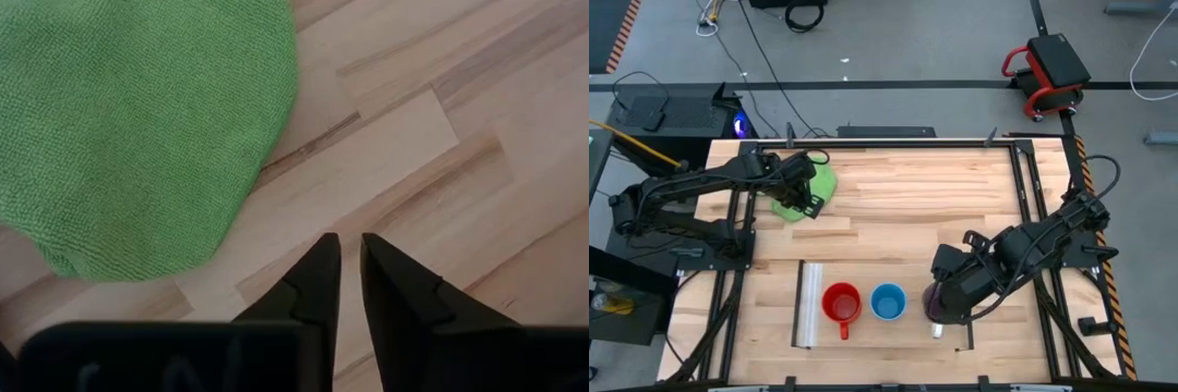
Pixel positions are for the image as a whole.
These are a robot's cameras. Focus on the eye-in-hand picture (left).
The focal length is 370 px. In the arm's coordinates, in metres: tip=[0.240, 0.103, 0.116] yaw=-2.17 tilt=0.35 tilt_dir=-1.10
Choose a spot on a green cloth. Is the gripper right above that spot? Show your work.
Green cloth: at (111, 107)
Where the gripper would land: (300, 211)
Error right in the image ≈ -0.105 m
Error up in the image ≈ 0.059 m
Image right, in the arm's axes = (cos(yaw), sin(yaw)) = (cos(-2.17), sin(-2.17)) = (-0.564, -0.826)
Image up, in the arm's axes = (-sin(yaw), cos(yaw)) = (0.826, -0.564)
Move = error right × image right + error up × image up = -0.105 × (-0.564, -0.826) + 0.059 × (0.826, -0.564) = (0.108, 0.053) m
Target = tip + move = (0.240, 0.103) + (0.108, 0.053) = (0.348, 0.156) m
Distance to move = √(0.108² + 0.053²) = 0.120 m
Lined up (within 0.02 m)? 0.120 ≥ 0.02, so no
